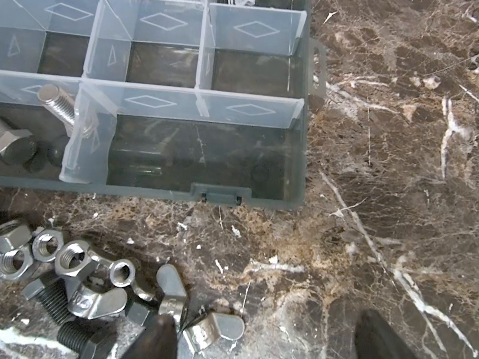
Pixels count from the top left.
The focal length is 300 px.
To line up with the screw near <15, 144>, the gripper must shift left.
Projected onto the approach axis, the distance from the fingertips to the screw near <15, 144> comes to 5.5 inches.
